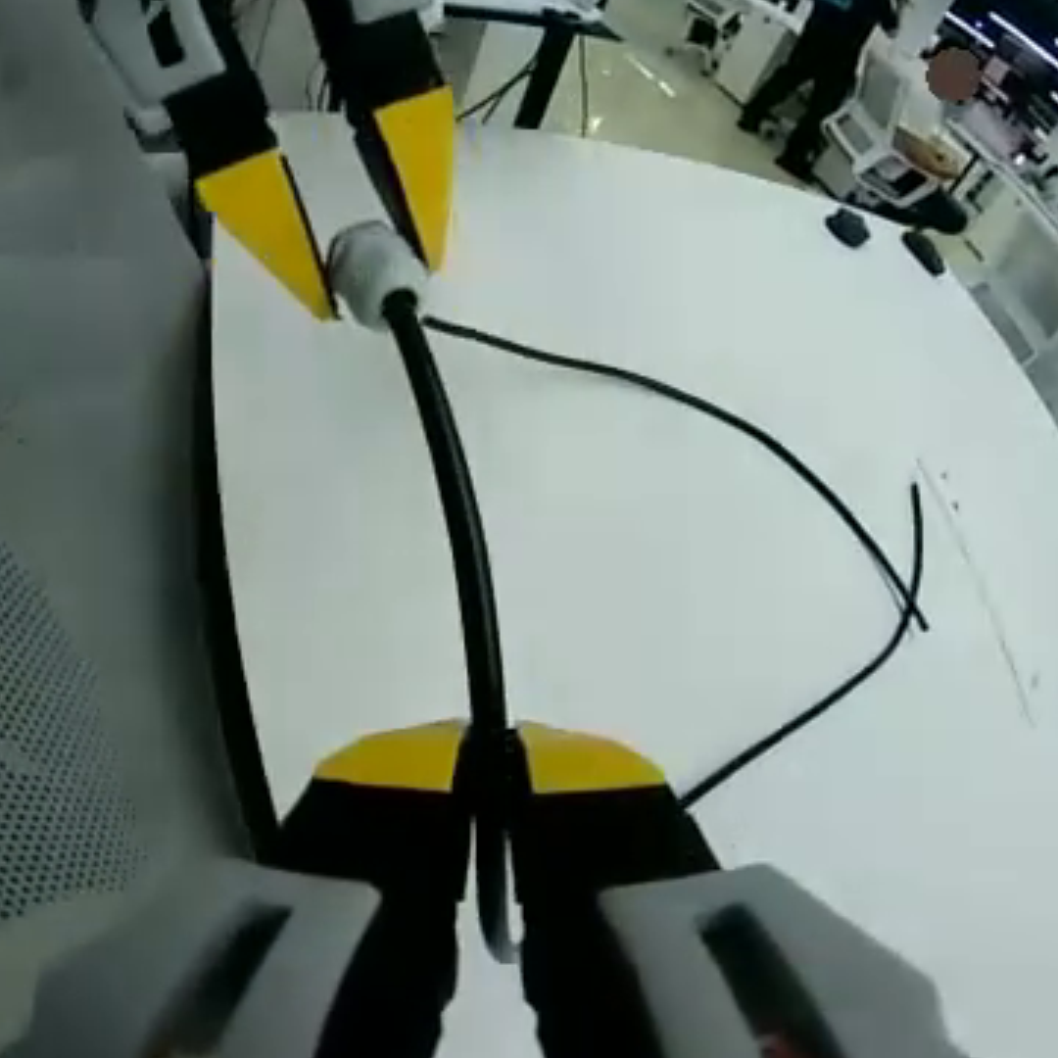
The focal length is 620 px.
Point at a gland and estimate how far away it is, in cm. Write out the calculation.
Pixel: (374, 274)
Edge pixels: (337, 299), (407, 246)
Size in the image = √((407 − 337)² + (299 − 246)²) = 88 px
True size ≈ 2.0 cm
Distance from the camera = focal length × true size ÷ size in the image = 620 × 2.0 ÷ 88 = 14.1 cm
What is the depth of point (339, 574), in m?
0.277
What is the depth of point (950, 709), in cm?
33.6
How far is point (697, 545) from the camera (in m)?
0.350
